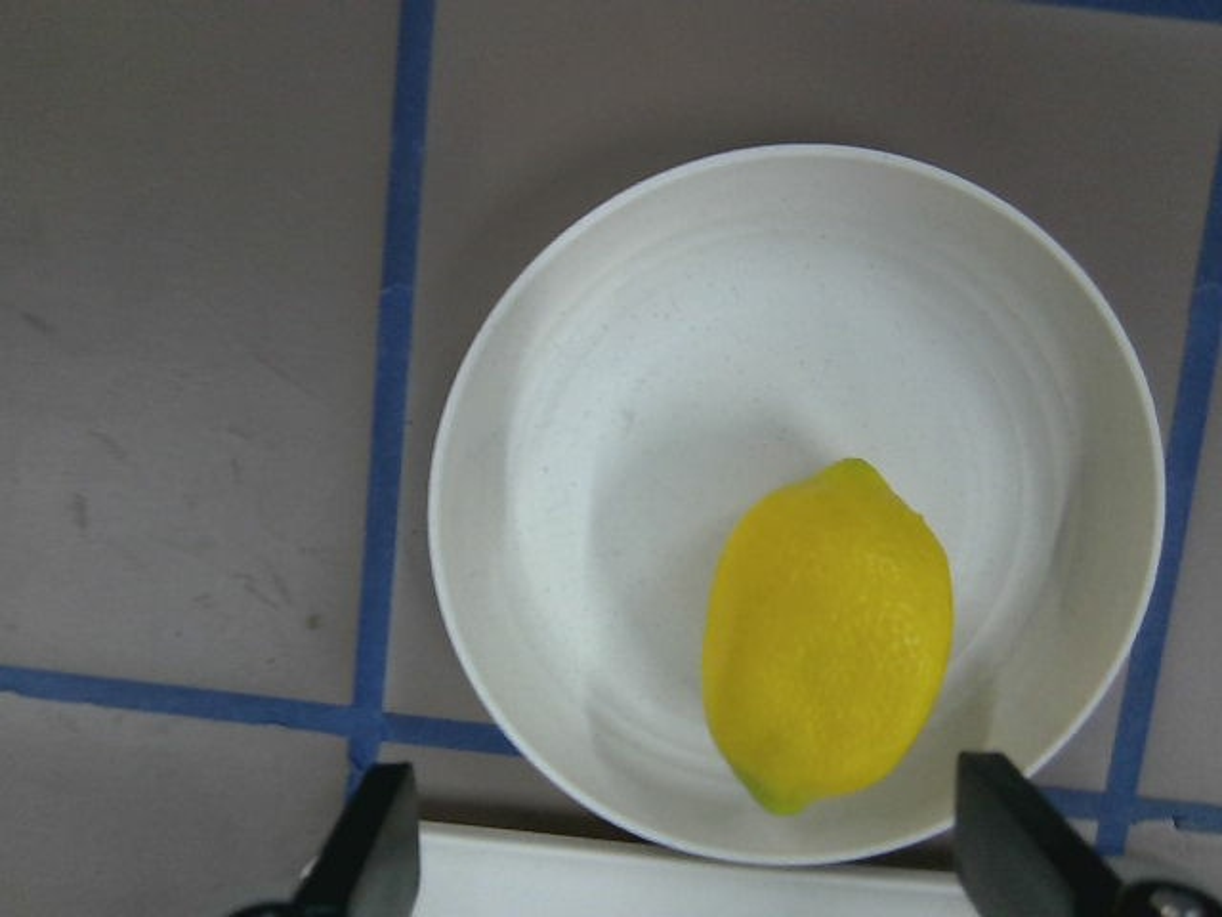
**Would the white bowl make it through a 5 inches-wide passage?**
No

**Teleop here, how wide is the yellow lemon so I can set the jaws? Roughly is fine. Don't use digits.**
Three inches

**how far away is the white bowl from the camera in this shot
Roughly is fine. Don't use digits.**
Ten inches

